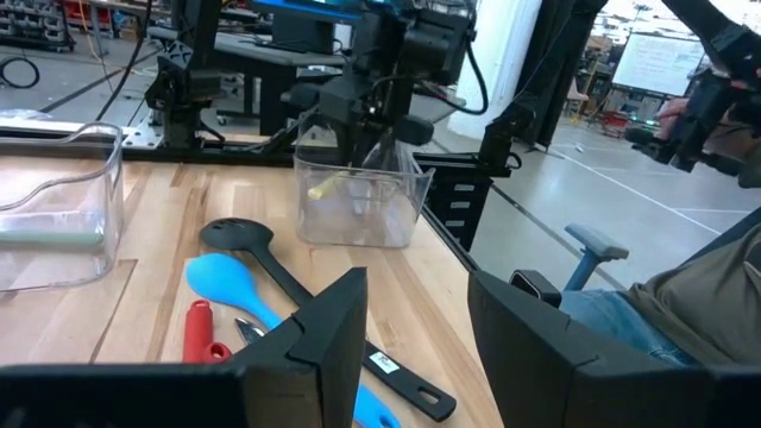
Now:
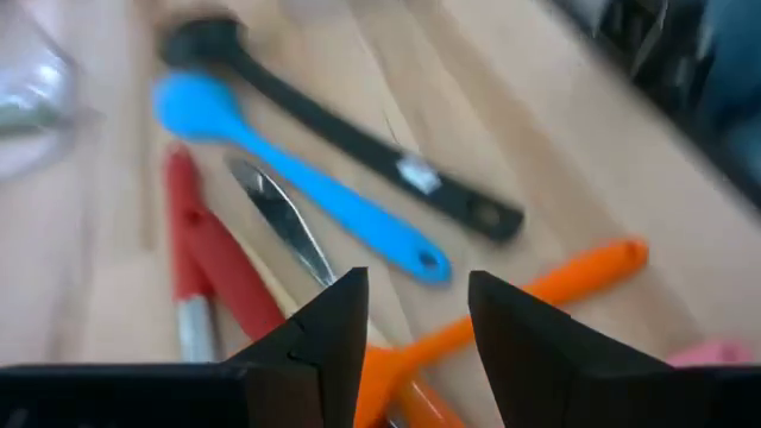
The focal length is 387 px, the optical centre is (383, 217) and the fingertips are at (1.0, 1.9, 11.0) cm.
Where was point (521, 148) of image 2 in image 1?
[455, 363]
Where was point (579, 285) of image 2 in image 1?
out of view
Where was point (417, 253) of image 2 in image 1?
[379, 416]
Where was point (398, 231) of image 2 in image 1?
[366, 398]
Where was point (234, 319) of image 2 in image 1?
out of view
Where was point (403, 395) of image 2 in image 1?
out of view
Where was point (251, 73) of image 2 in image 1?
[267, 262]
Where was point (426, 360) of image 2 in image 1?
out of view
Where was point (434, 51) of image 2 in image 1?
[400, 288]
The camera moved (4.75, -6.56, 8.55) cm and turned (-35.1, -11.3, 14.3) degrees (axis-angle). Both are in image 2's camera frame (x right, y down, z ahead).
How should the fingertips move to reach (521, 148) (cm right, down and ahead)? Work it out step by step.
Match in image 1: (455, 363)
Lens distortion: small
Corrected for the turn = (455, 363) rotated by (35.1, 11.3, -14.3) degrees = (542, 87)
Disparity in y = 87 - 148 = -61 px
Pixels from centre = 87 - 217 = -130 px
Depth = (focal length * move down - pixels from centre * move ahead) / disparity = (387 * (-6.56) - (-130) * 8.55) / (-61) = (-2538.72 - (-1111.5)) / (-61) = -1427.22 / (-61) = 23.4 cm
Right of the camera = (x - centre x) * depth / focal length = (521 - 383) * 23.4 / 387 = 8.3 cm
Down from the camera = (y - centre y) * depth / focal length = (148 - 217) * 23.4 / 387 = -4.2 cm
From the fingertips = (right, down, depth) - fingertips = (8.3, -4.2, 23.4) - (1.0, 1.9, 11.0) = (7.3, -6.1, 12.4) cm
If I closed now, would that point be between the fingertips? no
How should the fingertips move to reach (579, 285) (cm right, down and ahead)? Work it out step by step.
Match in image 1: out of view, so can't triangulate
Estimated depth: about 18.7 cm
Right of the camera = (x - centre x) * depth / focal length = (579 - 383) * 18.7 / 387 = 9.5 cm
Down from the camera = (y - centre y) * depth / focal length = (285 - 217) * 18.7 / 387 = 3.3 cm
From the fingertips = (right, down, depth) - fingertips = (9.5, 3.3, 18.7) - (1.0, 1.9, 11.0) = (8.5, 1.4, 7.7) cm
If I closed now, would that point be between the fingertips? no
